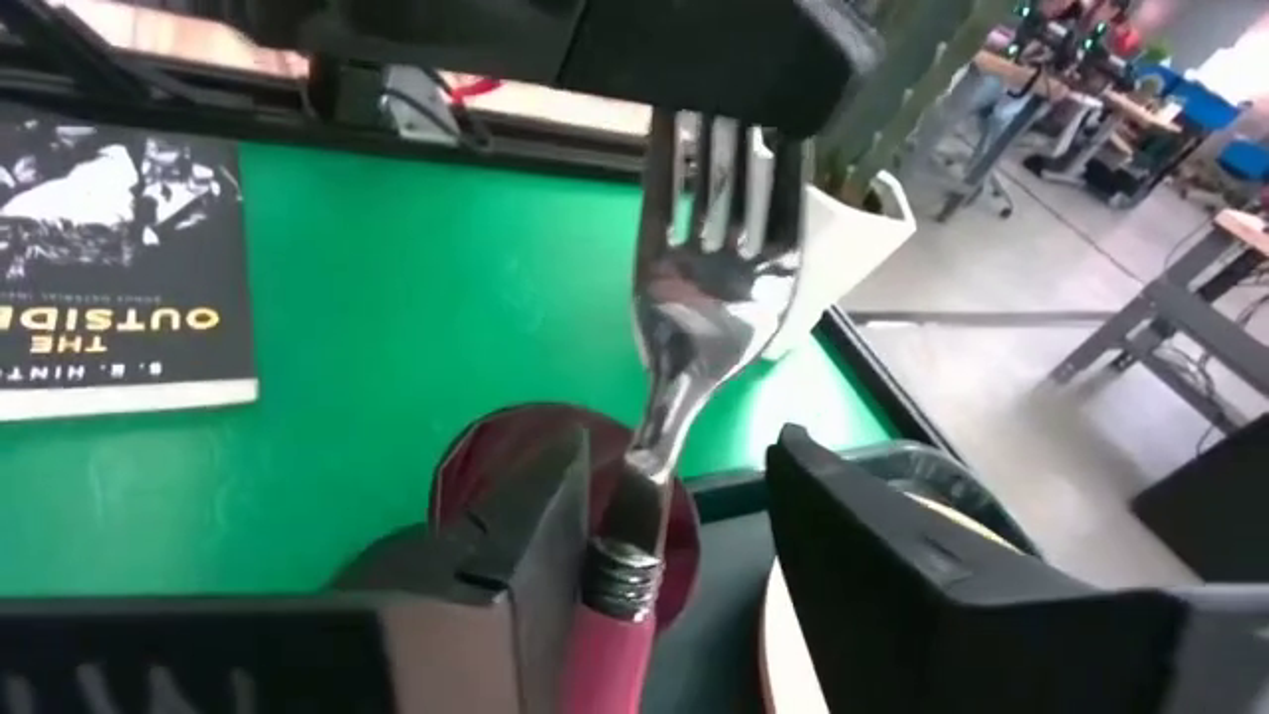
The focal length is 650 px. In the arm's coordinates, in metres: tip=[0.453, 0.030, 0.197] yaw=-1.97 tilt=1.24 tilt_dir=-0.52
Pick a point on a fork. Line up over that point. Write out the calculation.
Fork: pixel (710, 288)
Spot straight below the gripper: (694, 465)
Error right in the image ≈ -0.009 m (measured parallel to the ground, though from here the point appears right of the landing spot)
Error up in the image ≈ 0.007 m
Image right, in the arm's axes = (cos(yaw), sin(yaw)) = (cos(-1.97), sin(-1.97)) = (-0.389, -0.921)
Image up, in the arm's axes = (-sin(yaw), cos(yaw)) = (0.921, -0.389)
Move = error right · image right + error up · image up = -0.009 · (-0.389, -0.921) + 0.007 · (0.921, -0.389) = (0.010, 0.006) m
Target = tip + move = (0.453, 0.030) + (0.010, 0.006) = (0.463, 0.036) m
Length of the move = √(0.010² + 0.006²) = 0.012 m
Already lined up (within 0.02 m)? 0.012 < 0.02, so yes
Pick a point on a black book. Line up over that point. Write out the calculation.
Black book: pixel (125, 306)
Spot straight below the gripper: (694, 465)
Error right in the image ≈ -0.211 m
Error up in the image ≈ 0.182 m
Image right, in the arm's axes = (cos(yaw), sin(yaw)) = (cos(-1.97), sin(-1.97)) = (-0.389, -0.921)
Image up, in the arm's axes = (-sin(yaw), cos(yaw)) = (0.921, -0.389)
Move = error right · image right + error up · image up = -0.211 · (-0.389, -0.921) + 0.182 · (0.921, -0.389) = (0.250, 0.124) m
Target = tip + move = (0.453, 0.030) + (0.250, 0.124) = (0.703, 0.154) m
Length of the move = √(0.250² + 0.124²) = 0.279 m
Already lined up (within 0.02 m)? 0.279 ≥ 0.02, so no
